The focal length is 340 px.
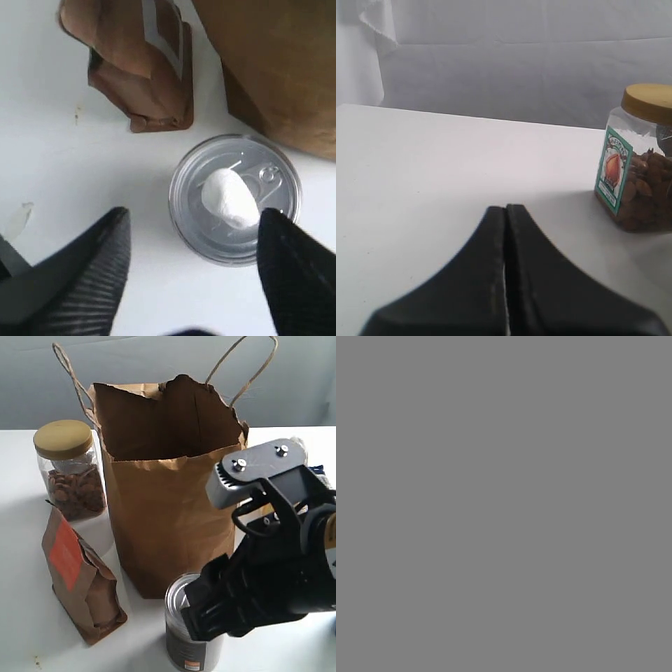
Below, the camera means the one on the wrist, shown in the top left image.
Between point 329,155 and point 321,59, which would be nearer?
point 321,59

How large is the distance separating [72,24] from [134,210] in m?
0.189

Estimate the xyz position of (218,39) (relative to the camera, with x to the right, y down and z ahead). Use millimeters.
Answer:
(31, -78, 205)

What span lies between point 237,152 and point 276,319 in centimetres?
11.6

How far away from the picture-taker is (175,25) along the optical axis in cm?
29.4

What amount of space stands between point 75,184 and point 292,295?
29.8 cm

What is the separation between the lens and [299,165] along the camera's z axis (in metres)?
0.301

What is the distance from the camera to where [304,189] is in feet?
0.967

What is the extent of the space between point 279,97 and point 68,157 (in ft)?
0.762

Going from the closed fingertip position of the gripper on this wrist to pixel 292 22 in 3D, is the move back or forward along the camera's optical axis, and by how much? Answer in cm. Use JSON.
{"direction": "forward", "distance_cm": 2.2}

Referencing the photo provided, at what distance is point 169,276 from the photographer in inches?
12.30

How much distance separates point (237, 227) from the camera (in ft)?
0.603

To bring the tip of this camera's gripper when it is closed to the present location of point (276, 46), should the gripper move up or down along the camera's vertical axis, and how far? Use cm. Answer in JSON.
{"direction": "up", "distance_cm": 8.9}

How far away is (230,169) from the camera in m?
0.204

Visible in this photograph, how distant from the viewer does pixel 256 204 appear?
0.639 feet

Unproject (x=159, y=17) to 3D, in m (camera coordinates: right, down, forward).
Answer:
(-0.006, -0.118, 0.267)

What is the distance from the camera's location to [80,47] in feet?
1.291

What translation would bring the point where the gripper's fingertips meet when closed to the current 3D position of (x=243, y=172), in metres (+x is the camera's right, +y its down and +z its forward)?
(0.035, -0.026, 0.081)

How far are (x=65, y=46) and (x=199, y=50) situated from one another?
0.517 feet

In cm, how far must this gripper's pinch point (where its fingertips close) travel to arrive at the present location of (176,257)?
20.0

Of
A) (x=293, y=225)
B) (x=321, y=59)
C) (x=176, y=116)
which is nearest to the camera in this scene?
(x=293, y=225)

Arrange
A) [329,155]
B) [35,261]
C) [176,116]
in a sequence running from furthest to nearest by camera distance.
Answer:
[35,261], [176,116], [329,155]

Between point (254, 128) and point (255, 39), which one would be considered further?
point (254, 128)

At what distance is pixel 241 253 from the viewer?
18.8 centimetres

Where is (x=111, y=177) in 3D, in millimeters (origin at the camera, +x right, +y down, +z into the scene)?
(-56, 9, 349)

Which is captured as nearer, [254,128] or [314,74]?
[314,74]

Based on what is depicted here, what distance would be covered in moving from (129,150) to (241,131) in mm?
113
